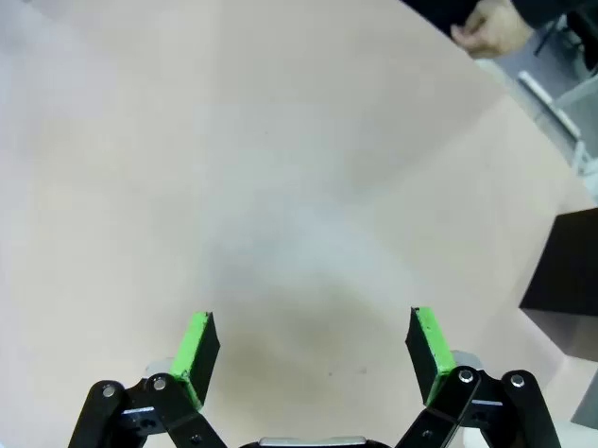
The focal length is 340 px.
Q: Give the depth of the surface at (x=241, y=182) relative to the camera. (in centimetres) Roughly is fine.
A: ~25 centimetres.
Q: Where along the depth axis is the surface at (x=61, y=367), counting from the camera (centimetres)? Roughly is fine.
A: ~22 centimetres.
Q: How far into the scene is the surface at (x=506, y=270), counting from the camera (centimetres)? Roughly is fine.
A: ~28 centimetres.
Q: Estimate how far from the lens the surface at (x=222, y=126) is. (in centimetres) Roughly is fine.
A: ~26 centimetres.
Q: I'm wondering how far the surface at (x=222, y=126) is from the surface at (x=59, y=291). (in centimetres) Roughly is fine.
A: ~19 centimetres.
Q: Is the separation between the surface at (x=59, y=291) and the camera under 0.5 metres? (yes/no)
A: Yes.
